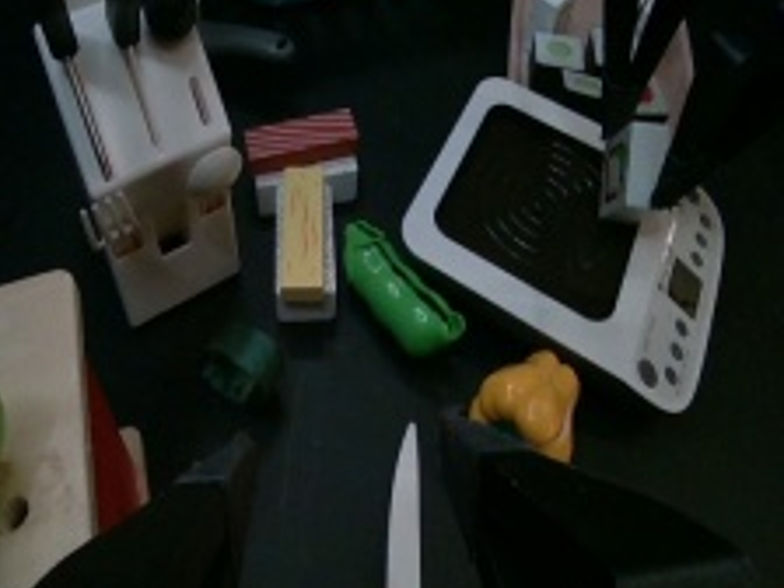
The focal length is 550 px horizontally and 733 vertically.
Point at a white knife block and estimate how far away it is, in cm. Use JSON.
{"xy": [162, 218], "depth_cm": 28.0}
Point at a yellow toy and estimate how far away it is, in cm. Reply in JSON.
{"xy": [540, 397], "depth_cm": 26.6}
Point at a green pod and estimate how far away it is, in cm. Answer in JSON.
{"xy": [421, 320], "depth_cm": 30.0}
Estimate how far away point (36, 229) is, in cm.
35.2
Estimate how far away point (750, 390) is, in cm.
31.5
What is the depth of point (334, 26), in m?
0.440
